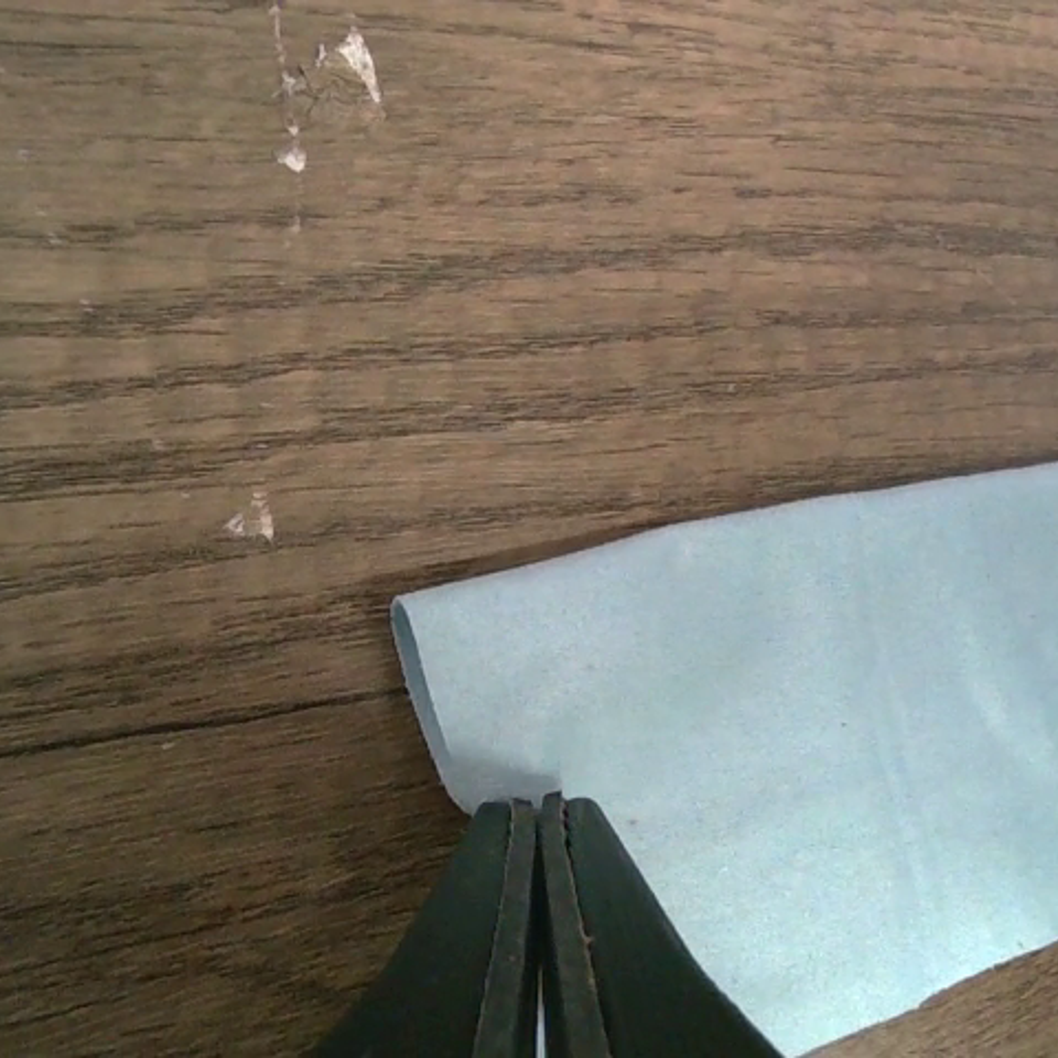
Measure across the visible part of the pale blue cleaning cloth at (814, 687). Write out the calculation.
True size ≈ 7.0 cm
Endpoints: (775, 510), (889, 1018)
Size in the image = √((889 − 775)² + (1018 − 510)²) = 521 px
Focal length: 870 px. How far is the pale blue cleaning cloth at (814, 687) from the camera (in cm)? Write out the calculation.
Distance from the camera = focal length × true size ÷ size in the image = 870 × 7.0 ÷ 521 = 11.7 cm
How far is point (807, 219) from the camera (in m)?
0.136
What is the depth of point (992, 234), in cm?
14.9
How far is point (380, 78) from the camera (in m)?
0.116
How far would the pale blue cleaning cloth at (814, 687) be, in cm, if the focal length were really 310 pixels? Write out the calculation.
Distance from the camera = focal length × true size ÷ size in the image = 310 × 7.0 ÷ 521 = 4.2 cm
